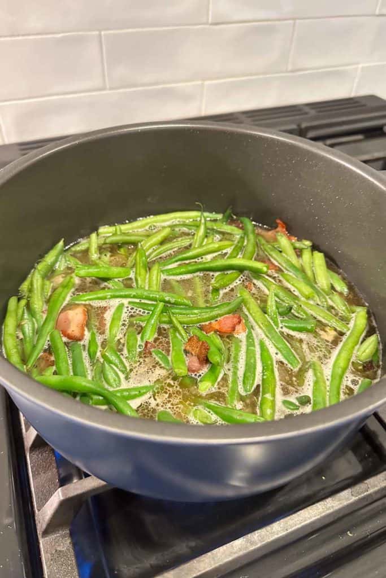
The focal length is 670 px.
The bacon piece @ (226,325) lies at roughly 20.8 in from the camera.
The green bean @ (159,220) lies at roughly 24.6 in from the camera.
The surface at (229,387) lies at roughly 19.2 in from the camera.
